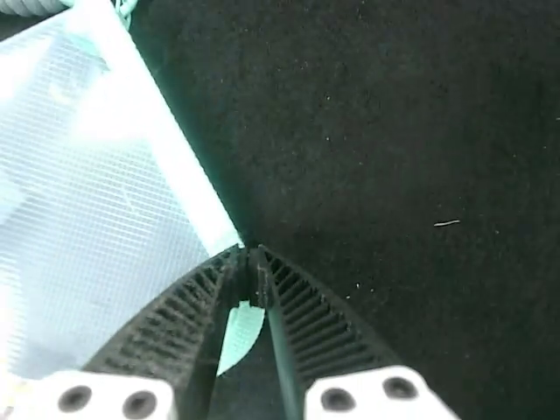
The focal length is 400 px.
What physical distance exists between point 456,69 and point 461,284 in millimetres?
77

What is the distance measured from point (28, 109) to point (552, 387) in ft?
0.672

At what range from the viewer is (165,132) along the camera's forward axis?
13.6 centimetres

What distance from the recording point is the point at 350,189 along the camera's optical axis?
0.142 meters

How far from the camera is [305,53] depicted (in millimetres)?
147

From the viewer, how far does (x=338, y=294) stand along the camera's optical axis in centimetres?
13.8

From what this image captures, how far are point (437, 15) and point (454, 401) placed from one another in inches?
5.39

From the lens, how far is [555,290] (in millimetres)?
137

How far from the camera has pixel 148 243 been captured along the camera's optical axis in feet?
0.457

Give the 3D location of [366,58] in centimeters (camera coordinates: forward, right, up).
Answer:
(14.7, 3.3, 5.4)

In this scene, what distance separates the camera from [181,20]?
149 mm

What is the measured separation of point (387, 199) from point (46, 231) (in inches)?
4.71

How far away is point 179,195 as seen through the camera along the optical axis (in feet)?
0.451

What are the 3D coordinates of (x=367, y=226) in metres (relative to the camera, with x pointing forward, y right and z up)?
(0.140, 0.032, -0.008)

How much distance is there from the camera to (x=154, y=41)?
0.148 meters

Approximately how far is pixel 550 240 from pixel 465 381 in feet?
0.188

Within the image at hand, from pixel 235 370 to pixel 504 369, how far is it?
91 mm

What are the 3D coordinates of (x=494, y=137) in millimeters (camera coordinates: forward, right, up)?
(143, 79, 24)
